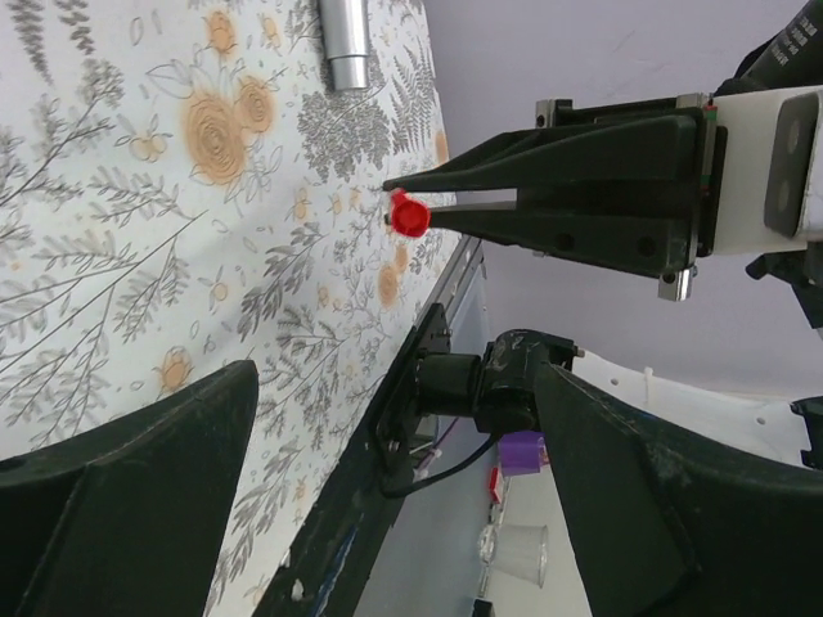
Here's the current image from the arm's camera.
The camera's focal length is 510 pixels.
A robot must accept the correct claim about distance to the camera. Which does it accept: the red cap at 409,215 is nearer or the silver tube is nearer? the red cap is nearer
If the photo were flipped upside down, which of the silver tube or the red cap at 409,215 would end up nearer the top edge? the red cap
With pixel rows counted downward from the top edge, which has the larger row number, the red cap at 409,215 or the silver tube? the red cap
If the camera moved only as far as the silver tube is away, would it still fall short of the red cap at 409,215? no
